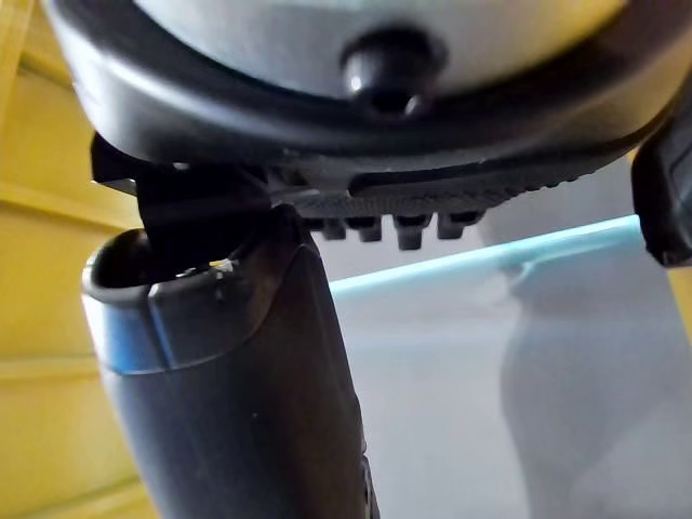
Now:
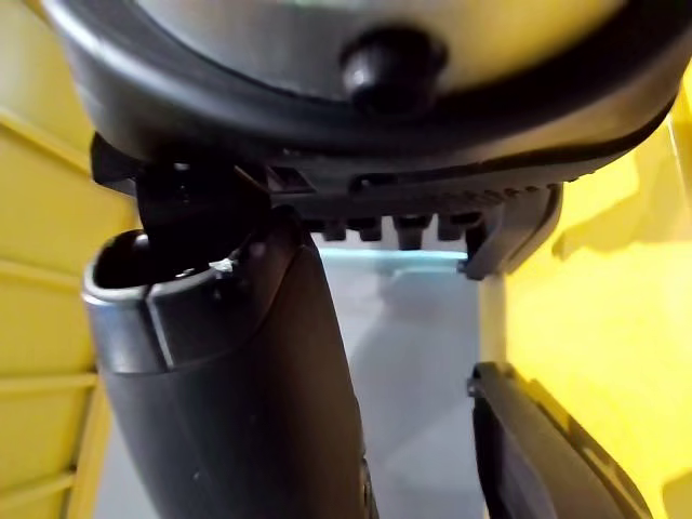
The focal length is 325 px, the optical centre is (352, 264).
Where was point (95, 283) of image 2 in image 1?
on the gripper
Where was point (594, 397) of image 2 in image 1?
out of view
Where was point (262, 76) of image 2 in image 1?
moved
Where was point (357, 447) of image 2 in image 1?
on the gripper
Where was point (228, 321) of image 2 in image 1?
on the gripper
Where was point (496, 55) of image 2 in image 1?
moved
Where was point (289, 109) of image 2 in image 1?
moved
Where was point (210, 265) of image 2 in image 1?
on the gripper
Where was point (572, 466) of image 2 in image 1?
out of view
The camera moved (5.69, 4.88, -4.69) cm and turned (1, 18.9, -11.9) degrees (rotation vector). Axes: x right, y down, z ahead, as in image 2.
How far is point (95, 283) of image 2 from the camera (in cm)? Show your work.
In image 1: it moves with the camera, so can't triangulate
Depth ≈ 6.1 cm
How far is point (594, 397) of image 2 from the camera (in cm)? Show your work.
In image 1: out of view, so can't triangulate
Depth ≈ 13.1 cm
